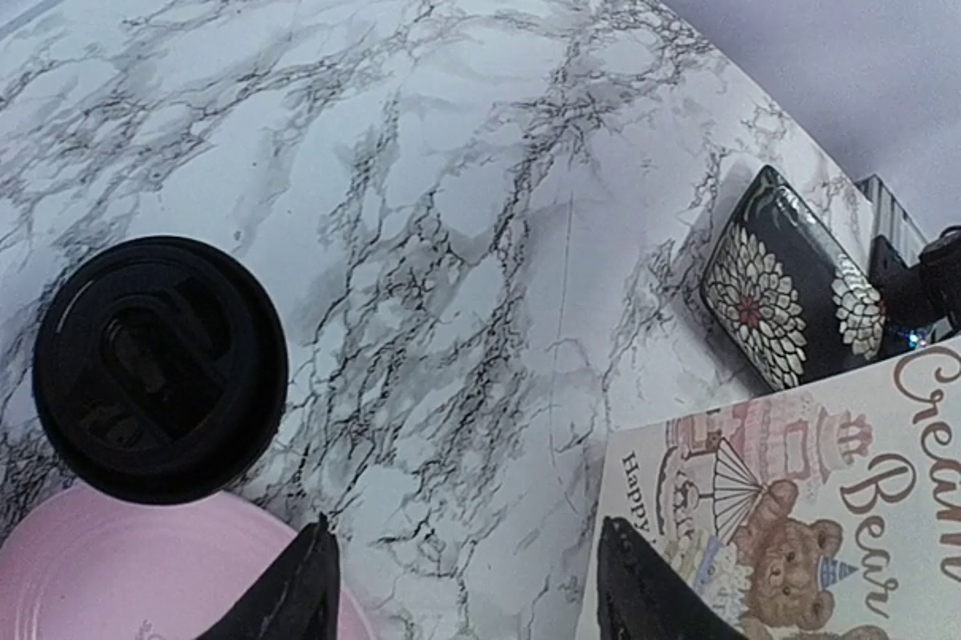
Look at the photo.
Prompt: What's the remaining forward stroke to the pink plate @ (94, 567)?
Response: approx. 1.9 inches

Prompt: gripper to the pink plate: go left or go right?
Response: left

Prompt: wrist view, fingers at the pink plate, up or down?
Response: down

